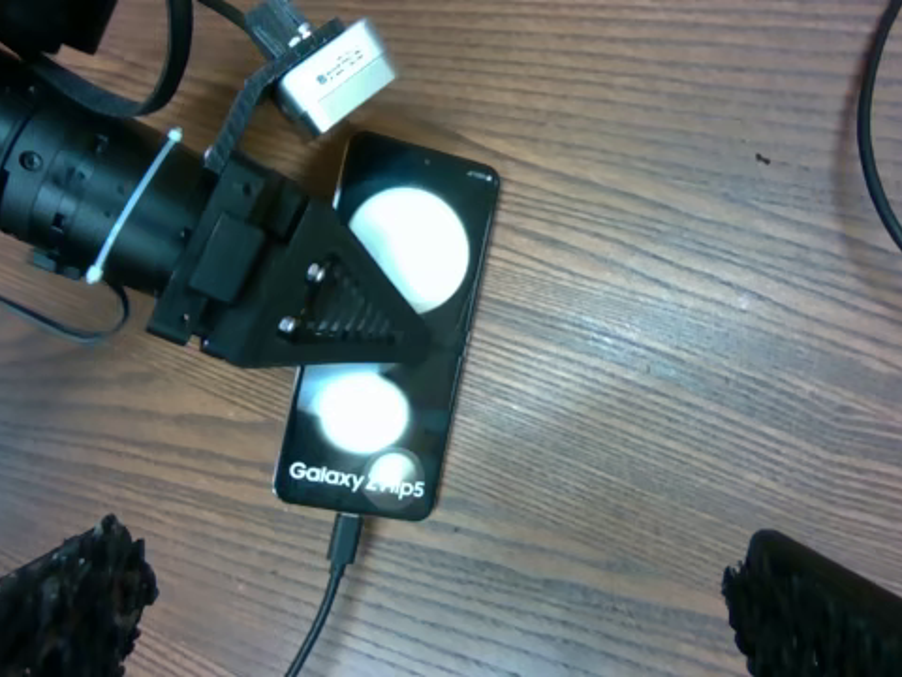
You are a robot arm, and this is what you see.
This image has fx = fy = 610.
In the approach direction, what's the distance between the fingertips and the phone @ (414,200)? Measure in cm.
21.3 centimetres more.
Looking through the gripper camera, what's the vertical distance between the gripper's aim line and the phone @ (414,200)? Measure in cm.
Roughly 1.0 centimetres up.
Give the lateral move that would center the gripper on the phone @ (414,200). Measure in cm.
Something like 1.8 centimetres left.
